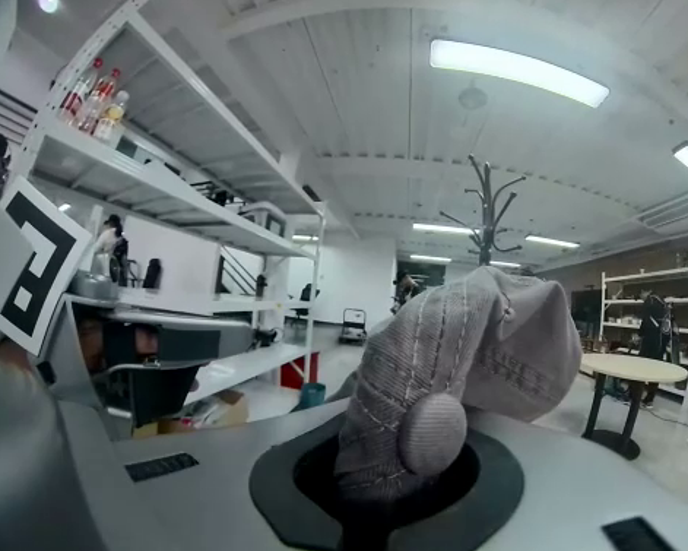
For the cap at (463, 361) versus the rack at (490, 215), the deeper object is the rack.
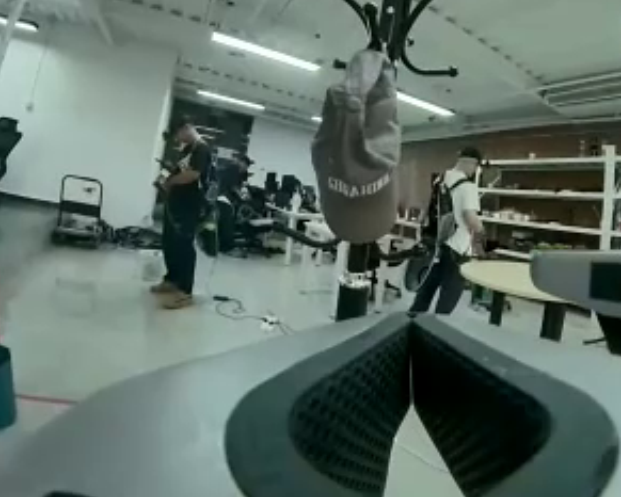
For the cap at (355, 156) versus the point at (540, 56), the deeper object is the point at (540, 56).
